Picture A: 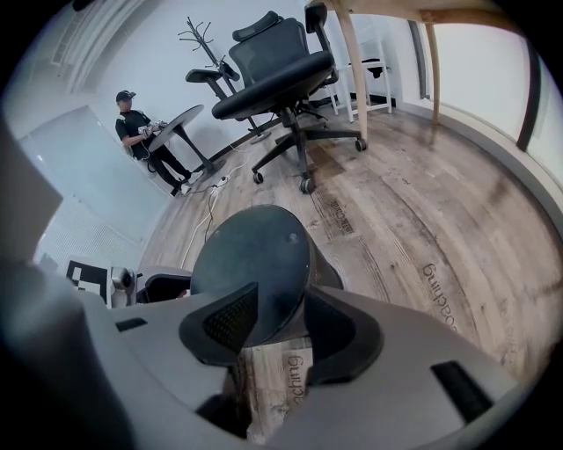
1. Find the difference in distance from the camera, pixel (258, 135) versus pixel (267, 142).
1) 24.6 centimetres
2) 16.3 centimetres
1) 24.6 centimetres
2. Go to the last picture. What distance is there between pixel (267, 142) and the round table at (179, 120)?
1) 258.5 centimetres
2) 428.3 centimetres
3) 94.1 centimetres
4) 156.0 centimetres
3) 94.1 centimetres
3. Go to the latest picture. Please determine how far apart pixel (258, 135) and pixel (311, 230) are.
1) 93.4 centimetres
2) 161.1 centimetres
2) 161.1 centimetres
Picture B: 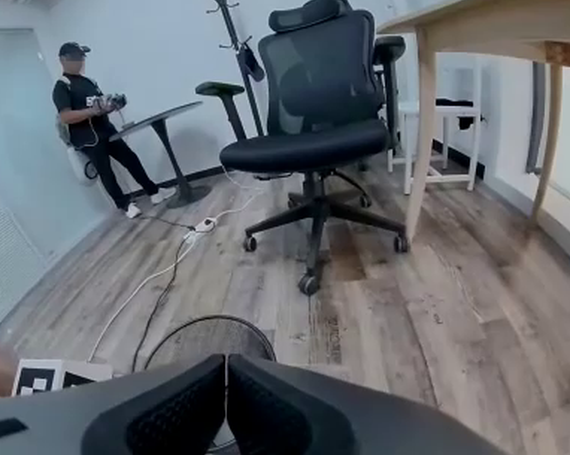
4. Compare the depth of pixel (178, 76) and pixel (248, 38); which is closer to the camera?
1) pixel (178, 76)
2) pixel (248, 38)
2) pixel (248, 38)
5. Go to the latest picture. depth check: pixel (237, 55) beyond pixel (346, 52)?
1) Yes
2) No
1) Yes
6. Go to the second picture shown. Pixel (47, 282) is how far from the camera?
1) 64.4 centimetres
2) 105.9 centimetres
2) 105.9 centimetres
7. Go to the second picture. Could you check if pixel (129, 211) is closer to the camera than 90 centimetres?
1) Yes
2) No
2) No
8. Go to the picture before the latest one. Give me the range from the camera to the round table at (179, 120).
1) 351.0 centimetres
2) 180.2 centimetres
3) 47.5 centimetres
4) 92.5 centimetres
4) 92.5 centimetres
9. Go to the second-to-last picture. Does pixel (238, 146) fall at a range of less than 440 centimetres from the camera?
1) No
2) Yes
2) Yes
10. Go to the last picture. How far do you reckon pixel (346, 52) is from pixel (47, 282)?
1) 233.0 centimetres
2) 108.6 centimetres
1) 233.0 centimetres
